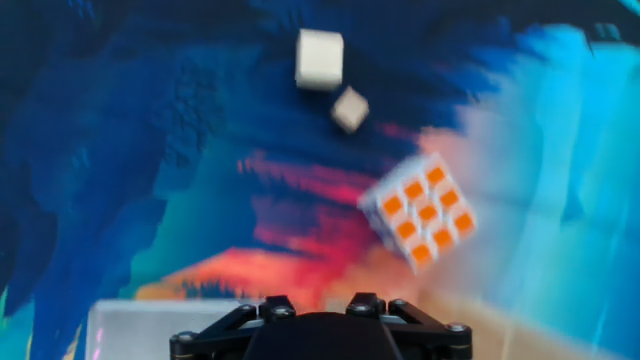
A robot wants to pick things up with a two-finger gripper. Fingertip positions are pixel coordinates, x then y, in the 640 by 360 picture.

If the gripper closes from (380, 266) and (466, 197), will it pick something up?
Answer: Yes

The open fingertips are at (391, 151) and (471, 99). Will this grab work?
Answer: No

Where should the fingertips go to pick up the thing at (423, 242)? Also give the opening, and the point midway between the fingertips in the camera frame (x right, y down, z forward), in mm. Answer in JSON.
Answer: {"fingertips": [[361, 233], [433, 152]], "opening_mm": 83, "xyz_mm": [56, 5, 340]}

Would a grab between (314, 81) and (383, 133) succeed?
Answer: No

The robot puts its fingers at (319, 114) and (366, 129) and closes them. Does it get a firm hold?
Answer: Yes

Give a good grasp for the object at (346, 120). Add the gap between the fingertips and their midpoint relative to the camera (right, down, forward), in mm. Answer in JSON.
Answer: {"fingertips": [[331, 132], [363, 89]], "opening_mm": 43, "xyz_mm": [18, -59, 355]}

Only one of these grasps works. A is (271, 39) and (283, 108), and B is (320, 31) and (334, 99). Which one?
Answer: B

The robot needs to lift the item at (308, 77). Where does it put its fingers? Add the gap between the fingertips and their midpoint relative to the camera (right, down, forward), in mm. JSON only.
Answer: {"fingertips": [[281, 62], [349, 68]], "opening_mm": 53, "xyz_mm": [-6, -93, 348]}

